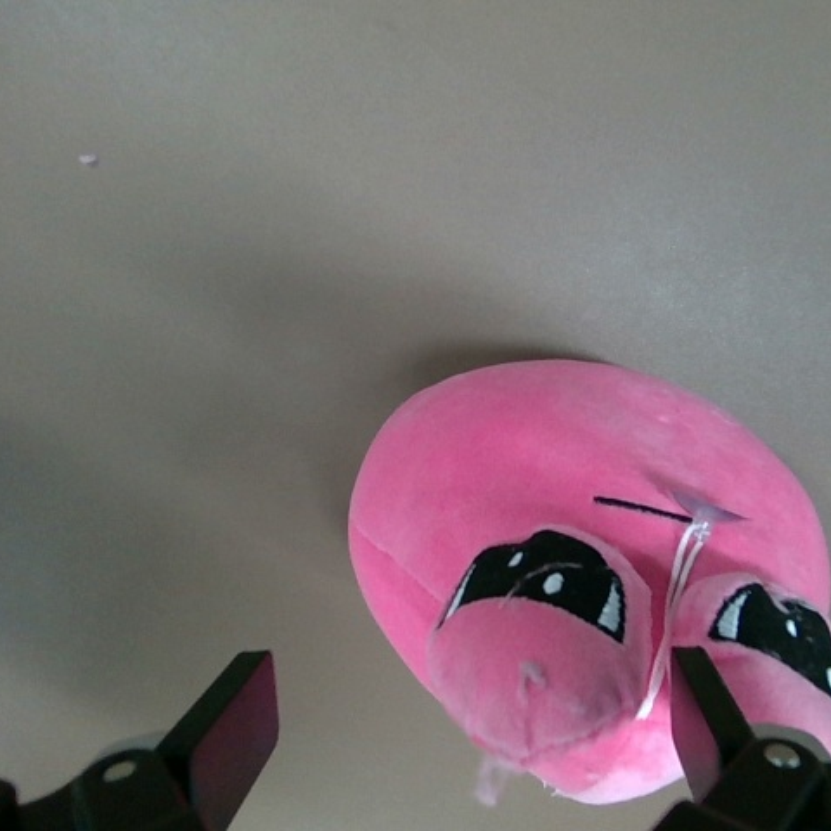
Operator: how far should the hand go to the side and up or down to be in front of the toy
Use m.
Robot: right by 0.02, then up by 0.03
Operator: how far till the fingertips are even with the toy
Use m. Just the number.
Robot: 0.03
